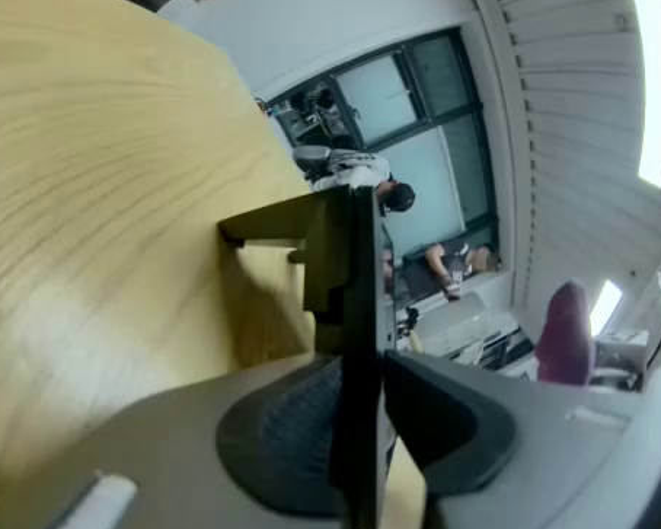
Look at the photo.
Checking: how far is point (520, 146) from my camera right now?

5.7 feet

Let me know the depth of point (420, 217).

8.8 feet

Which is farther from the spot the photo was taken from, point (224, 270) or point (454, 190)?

point (454, 190)

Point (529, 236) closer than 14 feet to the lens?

yes

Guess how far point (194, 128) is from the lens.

0.5 feet

